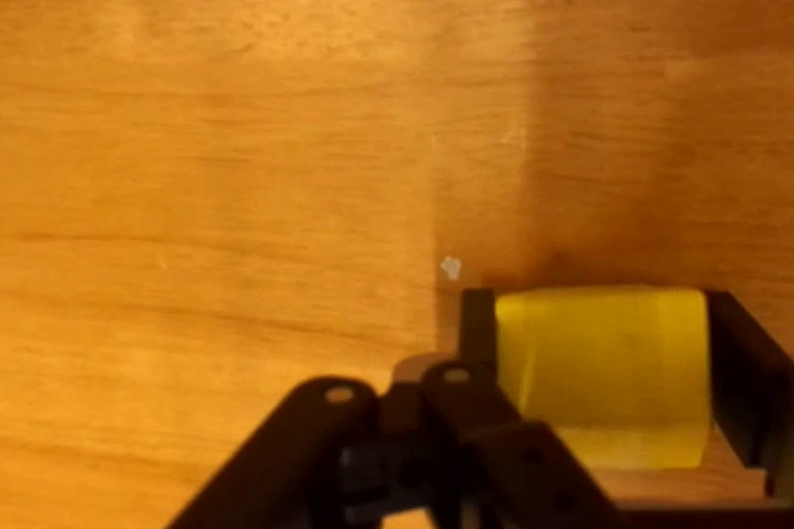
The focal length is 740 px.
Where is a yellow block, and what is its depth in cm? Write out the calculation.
Position in the image: (603, 346)
Edge pixels: (601, 288), (606, 467)
Apparent span = sqrt((606 - 601)^2 + (467 - 288)^2) = 179 px
Real span ≈ 3.6 cm
Depth = focal length * real span / apparent span = 740 * 3.6 / 179 = 14.9 cm
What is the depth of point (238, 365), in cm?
20.3
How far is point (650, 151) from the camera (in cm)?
16.3
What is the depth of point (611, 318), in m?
0.147
